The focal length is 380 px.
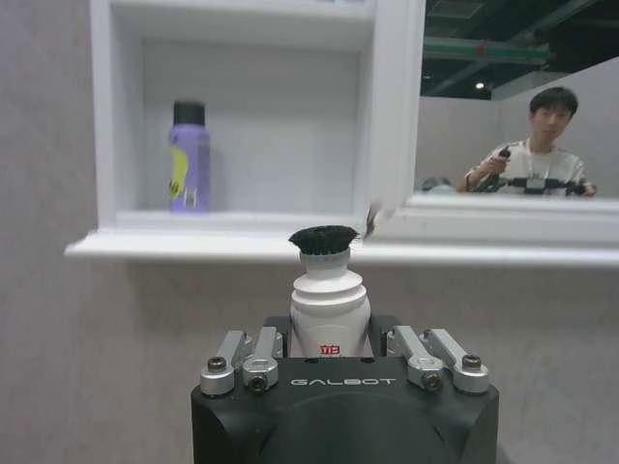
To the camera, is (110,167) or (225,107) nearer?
(110,167)

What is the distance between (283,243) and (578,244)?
0.320m

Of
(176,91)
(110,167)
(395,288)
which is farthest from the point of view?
(395,288)

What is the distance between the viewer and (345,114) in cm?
49.1

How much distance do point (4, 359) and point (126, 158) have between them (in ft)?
1.083

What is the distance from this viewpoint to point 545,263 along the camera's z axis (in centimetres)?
40.6

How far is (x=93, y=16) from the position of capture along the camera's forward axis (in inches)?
14.15

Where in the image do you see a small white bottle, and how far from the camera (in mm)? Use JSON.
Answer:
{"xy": [329, 307], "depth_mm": 197}

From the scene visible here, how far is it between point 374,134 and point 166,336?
370mm

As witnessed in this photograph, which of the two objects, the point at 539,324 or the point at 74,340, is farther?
the point at 539,324

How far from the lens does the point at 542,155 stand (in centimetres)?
43.7

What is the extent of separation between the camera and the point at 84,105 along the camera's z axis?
1.525 ft

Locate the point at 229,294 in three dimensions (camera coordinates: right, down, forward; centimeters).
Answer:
(-10.9, 7.6, 50.2)

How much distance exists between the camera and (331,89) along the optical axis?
0.485 meters

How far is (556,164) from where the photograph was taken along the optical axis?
44.0 centimetres

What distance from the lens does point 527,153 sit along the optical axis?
0.435 metres

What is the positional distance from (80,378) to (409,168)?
49.9 cm

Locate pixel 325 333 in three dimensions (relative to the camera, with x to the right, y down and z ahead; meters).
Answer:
(0.007, 0.050, 0.199)
